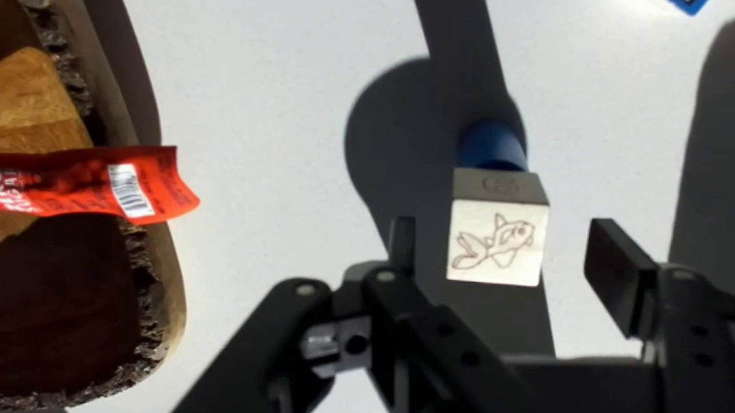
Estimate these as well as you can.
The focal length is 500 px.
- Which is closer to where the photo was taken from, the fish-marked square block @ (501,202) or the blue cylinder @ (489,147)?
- The fish-marked square block.
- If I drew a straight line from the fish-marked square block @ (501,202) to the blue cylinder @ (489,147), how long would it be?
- 0.056 m.
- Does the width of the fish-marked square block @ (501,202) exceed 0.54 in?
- Yes.
